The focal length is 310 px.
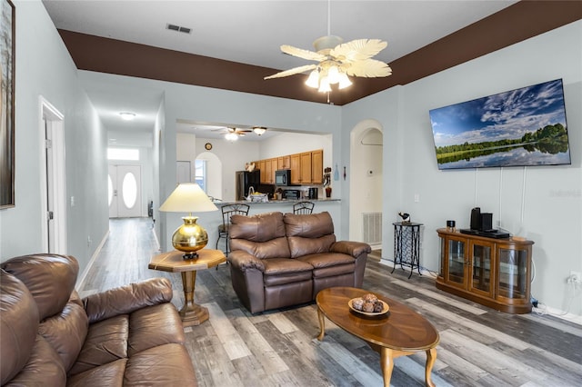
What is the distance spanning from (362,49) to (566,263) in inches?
115

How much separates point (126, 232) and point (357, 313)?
8103 mm

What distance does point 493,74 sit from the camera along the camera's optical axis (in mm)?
3646

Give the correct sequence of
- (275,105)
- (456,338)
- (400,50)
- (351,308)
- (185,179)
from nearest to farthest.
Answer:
(351,308) → (456,338) → (400,50) → (275,105) → (185,179)

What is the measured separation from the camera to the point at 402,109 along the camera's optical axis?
487 cm

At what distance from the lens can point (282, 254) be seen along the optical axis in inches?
145

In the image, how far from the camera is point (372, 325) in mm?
2051

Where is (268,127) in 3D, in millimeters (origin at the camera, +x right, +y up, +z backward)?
(-400, 1184, -5523)

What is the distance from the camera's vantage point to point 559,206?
310 centimetres

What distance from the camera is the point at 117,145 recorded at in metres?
11.3

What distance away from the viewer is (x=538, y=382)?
2078 mm

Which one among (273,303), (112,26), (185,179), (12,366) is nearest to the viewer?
(12,366)

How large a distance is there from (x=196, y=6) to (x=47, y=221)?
2804mm

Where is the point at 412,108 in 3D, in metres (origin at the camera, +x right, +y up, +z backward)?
(1.86, 1.30, -4.71)

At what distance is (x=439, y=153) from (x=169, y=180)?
3.91m

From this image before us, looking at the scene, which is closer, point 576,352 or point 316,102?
point 576,352

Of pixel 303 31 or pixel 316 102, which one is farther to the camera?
pixel 316 102

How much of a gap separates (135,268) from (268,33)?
162 inches

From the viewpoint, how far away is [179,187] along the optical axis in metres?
3.01

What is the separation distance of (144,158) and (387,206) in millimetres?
10328

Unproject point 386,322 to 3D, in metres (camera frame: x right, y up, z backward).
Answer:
(0.65, -0.88, -2.11)

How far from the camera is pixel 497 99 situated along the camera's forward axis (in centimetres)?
341
